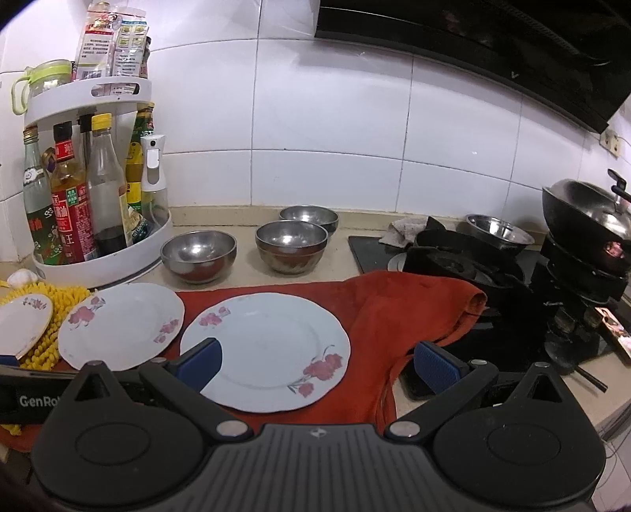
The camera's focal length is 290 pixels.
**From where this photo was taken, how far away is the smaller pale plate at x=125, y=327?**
0.303 m

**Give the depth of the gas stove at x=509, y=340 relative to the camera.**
0.329 m

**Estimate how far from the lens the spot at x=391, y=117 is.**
0.554 m

